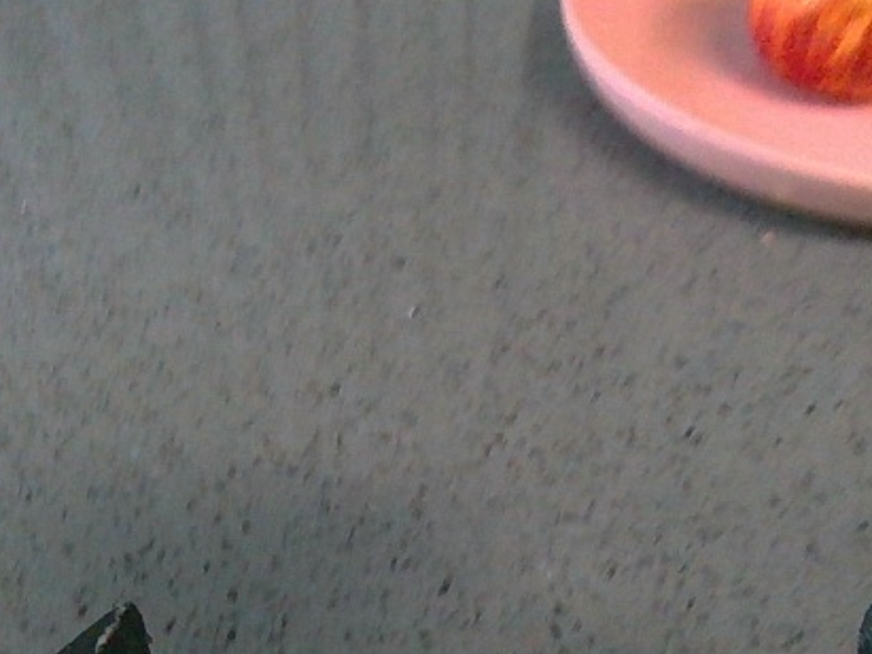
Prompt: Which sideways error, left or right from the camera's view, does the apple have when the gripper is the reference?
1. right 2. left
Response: 1

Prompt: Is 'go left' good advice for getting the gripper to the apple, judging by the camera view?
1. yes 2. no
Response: 2

